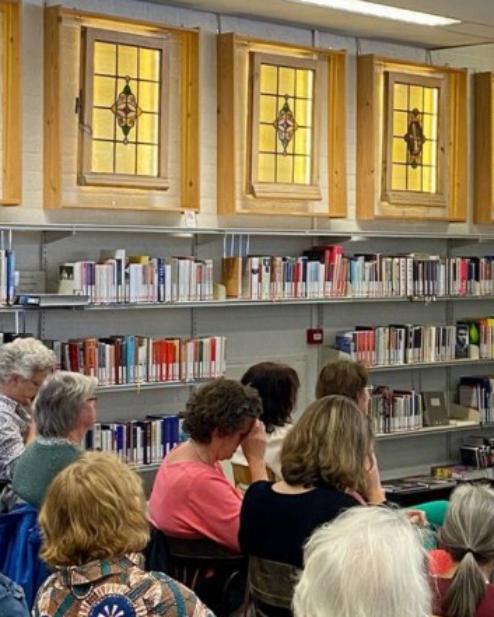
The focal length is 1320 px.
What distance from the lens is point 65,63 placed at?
7452mm

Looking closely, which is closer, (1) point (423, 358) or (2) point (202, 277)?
(2) point (202, 277)

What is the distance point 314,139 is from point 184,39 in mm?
1200

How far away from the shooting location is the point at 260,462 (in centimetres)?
532

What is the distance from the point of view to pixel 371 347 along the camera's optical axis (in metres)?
9.13

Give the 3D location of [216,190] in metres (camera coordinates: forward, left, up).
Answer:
(8.36, 0.19, 0.74)

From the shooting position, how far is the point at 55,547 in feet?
11.2

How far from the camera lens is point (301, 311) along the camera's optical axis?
8994 millimetres

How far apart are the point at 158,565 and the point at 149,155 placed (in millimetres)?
3611

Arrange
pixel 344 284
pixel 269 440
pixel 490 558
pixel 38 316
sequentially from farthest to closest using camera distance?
pixel 344 284 → pixel 38 316 → pixel 269 440 → pixel 490 558

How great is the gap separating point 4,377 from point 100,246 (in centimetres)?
208

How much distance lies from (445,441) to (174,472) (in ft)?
18.0

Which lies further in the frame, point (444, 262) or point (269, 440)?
point (444, 262)

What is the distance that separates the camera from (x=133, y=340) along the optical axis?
7.66 meters

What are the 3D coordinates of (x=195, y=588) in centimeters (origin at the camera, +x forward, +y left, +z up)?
(477, 19, -101)

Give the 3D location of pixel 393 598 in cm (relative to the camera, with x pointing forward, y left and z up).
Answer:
(263, -29, -58)

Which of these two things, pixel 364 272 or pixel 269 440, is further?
pixel 364 272

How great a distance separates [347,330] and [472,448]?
141 centimetres

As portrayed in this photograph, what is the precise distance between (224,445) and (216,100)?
3.92 metres

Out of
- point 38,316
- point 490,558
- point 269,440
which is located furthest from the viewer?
point 38,316

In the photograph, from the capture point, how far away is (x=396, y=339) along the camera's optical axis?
9301 millimetres

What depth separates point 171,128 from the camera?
805 centimetres

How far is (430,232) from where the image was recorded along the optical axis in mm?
9795
